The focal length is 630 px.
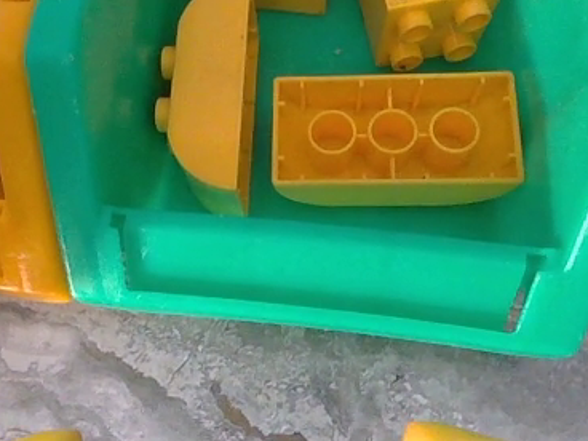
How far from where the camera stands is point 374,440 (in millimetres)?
171

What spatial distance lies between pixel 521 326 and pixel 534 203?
3.0 centimetres

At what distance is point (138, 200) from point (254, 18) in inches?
2.59

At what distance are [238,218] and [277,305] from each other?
2.3cm

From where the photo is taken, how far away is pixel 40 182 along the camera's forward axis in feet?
0.435

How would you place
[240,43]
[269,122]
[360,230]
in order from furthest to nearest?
[269,122]
[240,43]
[360,230]

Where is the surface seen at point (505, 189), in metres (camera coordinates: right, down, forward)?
(0.054, -0.008, 0.167)

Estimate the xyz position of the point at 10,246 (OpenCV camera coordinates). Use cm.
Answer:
(-6.8, 0.6, 14.4)

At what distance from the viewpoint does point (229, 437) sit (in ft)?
0.566

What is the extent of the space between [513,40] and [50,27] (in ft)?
0.396

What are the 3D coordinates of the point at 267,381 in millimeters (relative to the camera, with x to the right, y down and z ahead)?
(-8, 45, 176)

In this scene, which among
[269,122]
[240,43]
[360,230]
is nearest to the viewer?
[360,230]

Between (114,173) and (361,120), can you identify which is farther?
(361,120)

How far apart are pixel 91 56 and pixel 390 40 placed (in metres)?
0.092

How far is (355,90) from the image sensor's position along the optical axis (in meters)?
0.173

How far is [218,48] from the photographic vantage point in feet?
0.542

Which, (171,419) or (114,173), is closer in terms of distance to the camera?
(114,173)

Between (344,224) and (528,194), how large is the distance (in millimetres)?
50

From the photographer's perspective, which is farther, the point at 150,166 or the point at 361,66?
the point at 361,66

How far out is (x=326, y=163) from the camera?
0.558 feet

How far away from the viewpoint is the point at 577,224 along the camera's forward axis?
12.8 centimetres

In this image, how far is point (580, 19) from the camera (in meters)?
0.136

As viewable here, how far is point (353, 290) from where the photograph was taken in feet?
0.475
